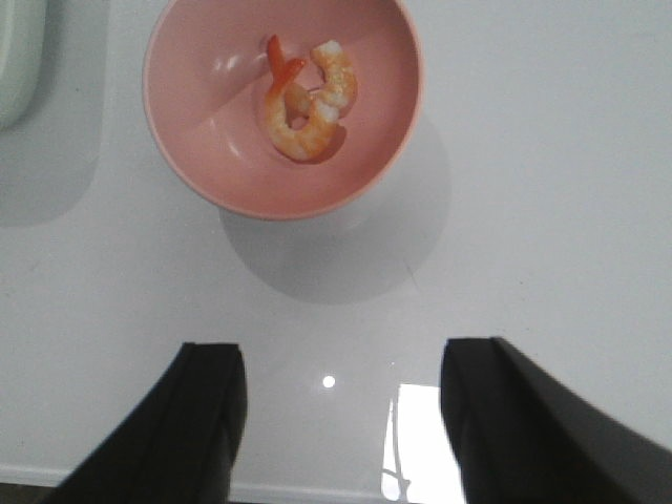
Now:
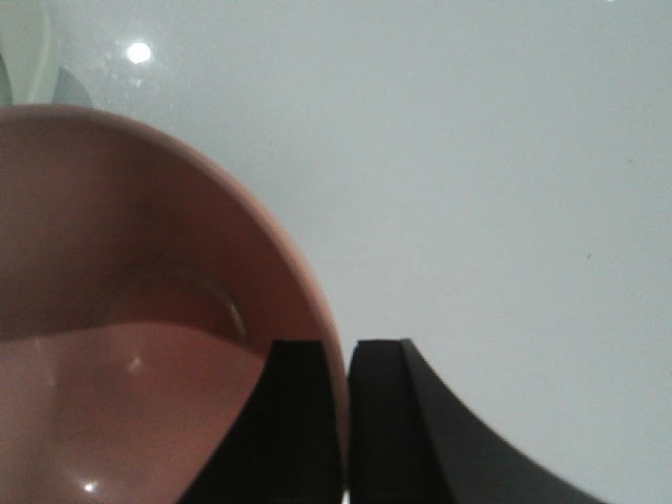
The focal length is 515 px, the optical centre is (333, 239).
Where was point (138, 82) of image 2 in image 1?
out of view
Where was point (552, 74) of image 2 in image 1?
out of view
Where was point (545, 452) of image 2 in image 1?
[666, 105]
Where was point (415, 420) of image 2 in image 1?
on the gripper
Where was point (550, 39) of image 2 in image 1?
out of view
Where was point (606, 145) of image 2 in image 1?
out of view
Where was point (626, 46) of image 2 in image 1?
out of view
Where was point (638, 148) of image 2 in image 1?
out of view
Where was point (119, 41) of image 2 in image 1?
out of view
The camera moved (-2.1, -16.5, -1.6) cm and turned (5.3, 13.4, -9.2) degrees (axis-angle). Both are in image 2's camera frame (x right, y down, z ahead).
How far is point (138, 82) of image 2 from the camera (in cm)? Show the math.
In image 1: out of view, so can't triangulate
Depth: about 33.8 cm
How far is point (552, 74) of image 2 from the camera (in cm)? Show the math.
In image 1: out of view, so can't triangulate
Depth: about 40.6 cm
